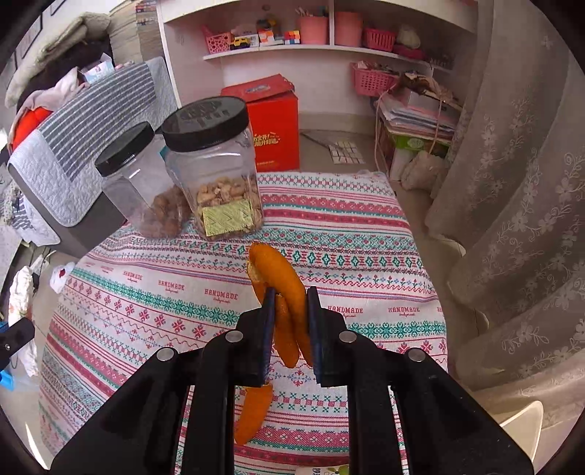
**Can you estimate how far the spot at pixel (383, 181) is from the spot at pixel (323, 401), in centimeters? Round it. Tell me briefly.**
35cm or so.

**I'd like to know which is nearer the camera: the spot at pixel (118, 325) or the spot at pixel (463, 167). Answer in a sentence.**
Pretty sure it's the spot at pixel (118, 325).

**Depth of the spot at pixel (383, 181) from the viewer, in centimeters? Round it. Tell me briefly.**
Depth: 37cm.

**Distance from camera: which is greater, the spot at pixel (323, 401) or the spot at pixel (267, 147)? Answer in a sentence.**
The spot at pixel (267, 147) is deeper.

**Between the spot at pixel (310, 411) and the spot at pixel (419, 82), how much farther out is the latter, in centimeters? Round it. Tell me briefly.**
31cm farther.

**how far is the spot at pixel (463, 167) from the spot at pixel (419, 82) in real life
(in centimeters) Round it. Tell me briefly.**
Straight line: 32cm.

